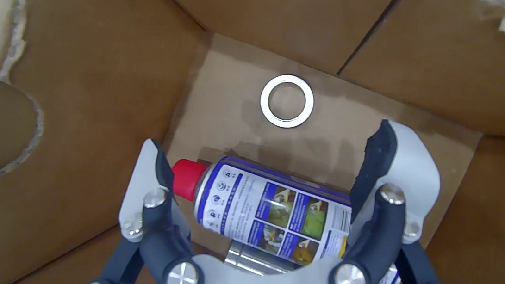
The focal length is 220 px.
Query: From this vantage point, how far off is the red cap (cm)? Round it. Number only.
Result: 19
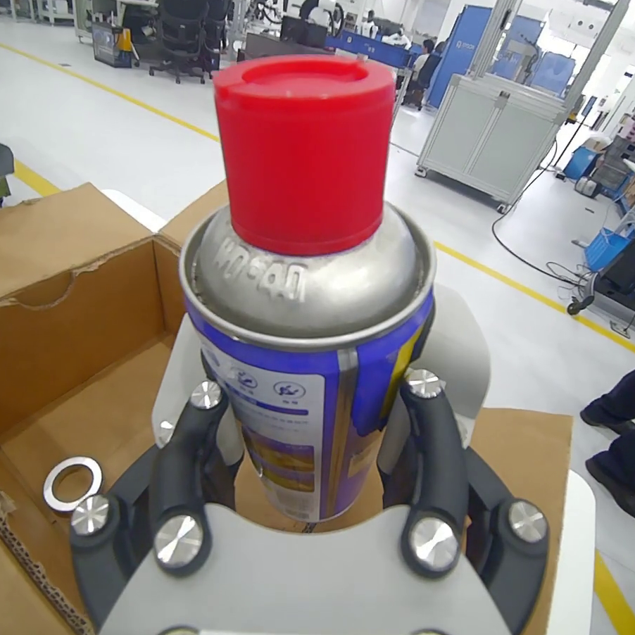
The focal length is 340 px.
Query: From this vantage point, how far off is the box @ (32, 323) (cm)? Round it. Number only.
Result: 29
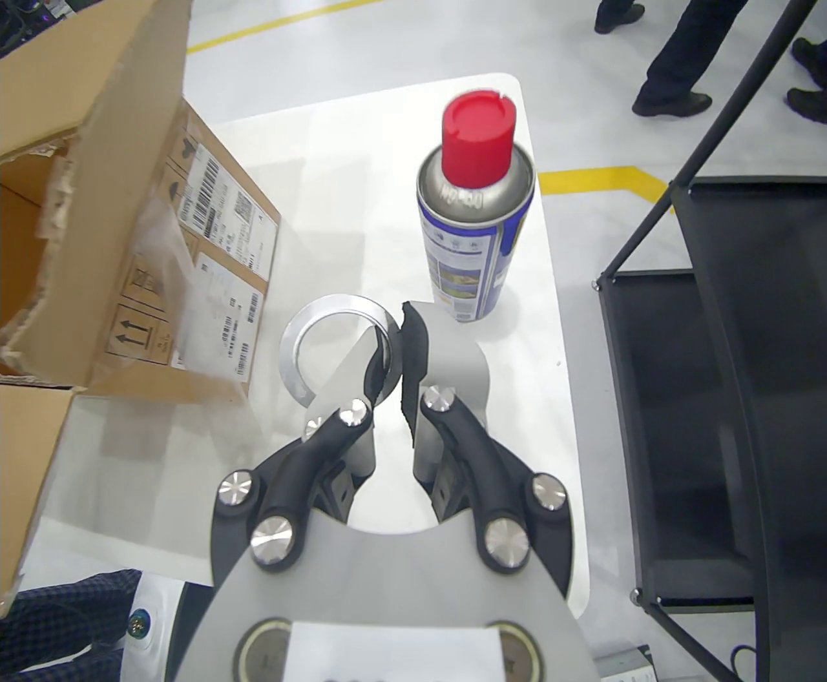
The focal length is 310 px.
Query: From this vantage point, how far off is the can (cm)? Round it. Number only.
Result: 14
